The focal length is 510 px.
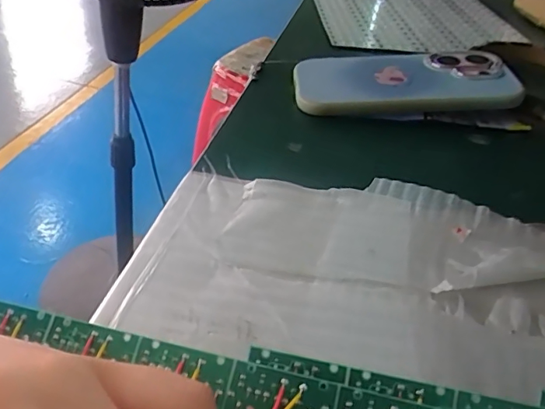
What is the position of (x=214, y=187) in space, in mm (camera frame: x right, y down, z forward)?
(-33, -10, 288)

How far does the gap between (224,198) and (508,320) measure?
0.152 metres

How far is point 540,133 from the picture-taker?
14.88 inches

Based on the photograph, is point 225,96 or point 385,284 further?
point 225,96

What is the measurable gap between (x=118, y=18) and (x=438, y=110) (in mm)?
512

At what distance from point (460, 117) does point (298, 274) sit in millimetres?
208

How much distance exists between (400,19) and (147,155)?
549 mm

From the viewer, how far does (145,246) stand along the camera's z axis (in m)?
0.241

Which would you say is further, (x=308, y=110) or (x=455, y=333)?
(x=308, y=110)

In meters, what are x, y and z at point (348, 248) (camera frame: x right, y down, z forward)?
(0.038, 0.022, 0.251)

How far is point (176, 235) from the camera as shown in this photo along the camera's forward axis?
0.251 metres

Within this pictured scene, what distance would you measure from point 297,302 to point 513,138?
24.7 centimetres

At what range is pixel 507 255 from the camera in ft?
0.816

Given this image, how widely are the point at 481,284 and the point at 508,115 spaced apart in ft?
0.618

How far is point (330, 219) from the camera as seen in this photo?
26.7cm

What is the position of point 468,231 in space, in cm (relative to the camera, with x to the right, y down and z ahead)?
(10.1, 1.4, 26.2)

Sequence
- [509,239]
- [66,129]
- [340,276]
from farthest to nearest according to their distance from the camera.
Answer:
[66,129] > [509,239] > [340,276]

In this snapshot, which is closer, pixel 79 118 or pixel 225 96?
pixel 225 96

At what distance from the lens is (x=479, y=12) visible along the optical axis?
0.622m

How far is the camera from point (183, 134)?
1.953 meters

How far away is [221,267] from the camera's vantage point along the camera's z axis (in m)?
0.237

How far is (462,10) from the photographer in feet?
2.083

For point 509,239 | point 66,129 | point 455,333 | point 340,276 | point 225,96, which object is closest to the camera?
point 455,333
